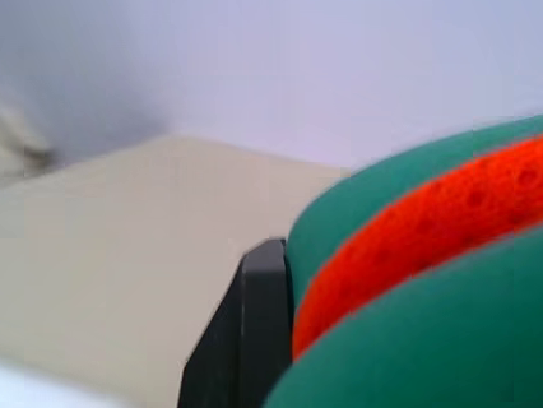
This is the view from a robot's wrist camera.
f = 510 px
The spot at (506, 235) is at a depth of 0.06 meters.
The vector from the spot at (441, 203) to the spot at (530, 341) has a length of 0.02 meters.
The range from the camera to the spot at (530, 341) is 0.05 meters.
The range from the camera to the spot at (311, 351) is 0.07 meters.
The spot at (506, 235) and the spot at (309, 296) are 0.03 meters apart.
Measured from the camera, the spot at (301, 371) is 0.06 meters away.
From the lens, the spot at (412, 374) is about 0.05 meters away.
